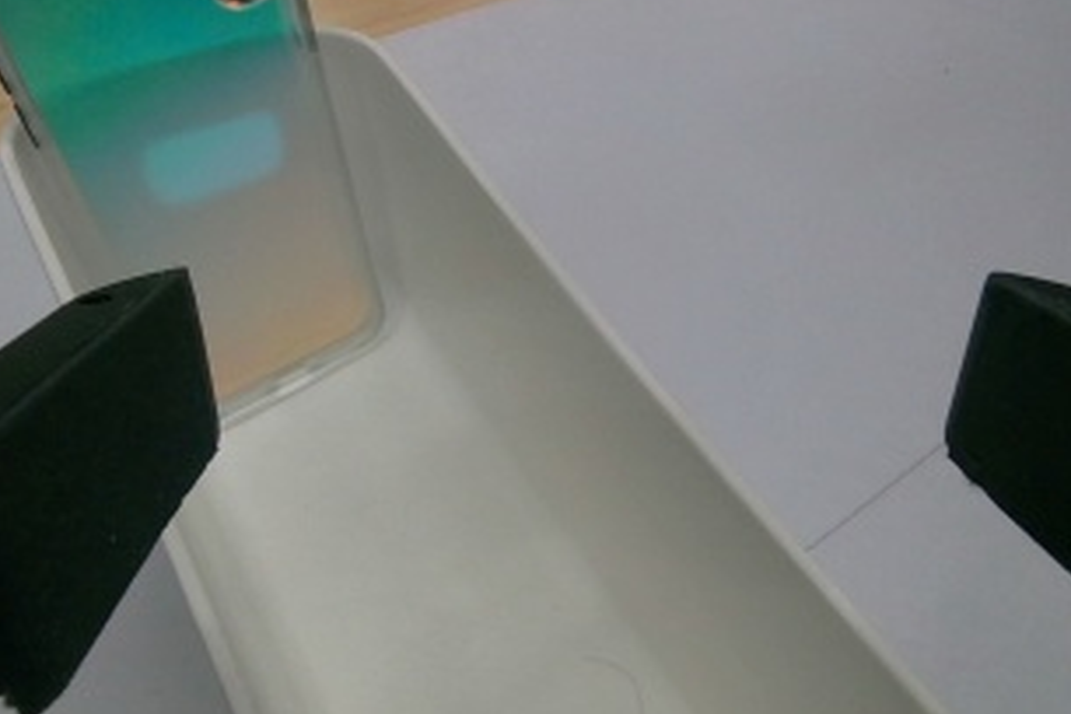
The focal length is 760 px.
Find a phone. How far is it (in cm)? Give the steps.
Location: (148, 40)
Edge pixels: (68, 186), (323, 90)
Size in pixels = sqrt((323 - 68)^2 + (186 - 90)^2) = 272 px
True size: about 7.2 cm
Depth = focal length * true size / size in pixels = 760 * 7.2 / 272 = 20.1 cm
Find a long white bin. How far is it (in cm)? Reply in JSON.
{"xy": [509, 603], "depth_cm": 21.9}
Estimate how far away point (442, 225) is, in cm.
21.3
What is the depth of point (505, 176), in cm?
32.2
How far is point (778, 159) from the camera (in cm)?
34.5
